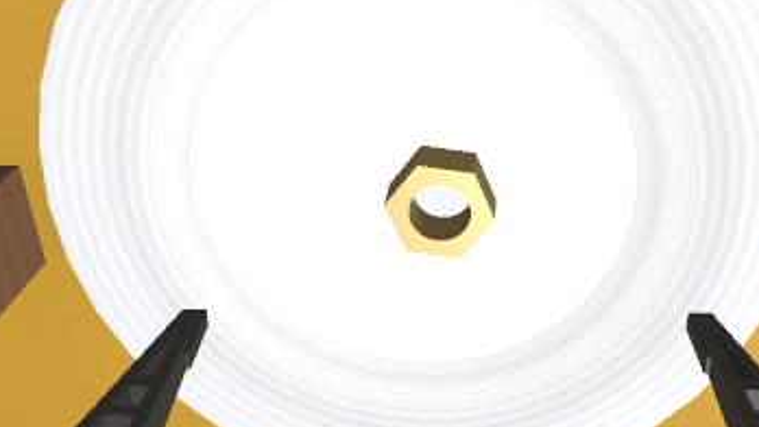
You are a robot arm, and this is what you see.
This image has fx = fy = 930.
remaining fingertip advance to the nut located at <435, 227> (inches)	4.6
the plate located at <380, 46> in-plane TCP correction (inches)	left by 0.9, then up by 0.8
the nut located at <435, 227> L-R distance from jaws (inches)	left by 0.2
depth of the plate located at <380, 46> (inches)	11.8
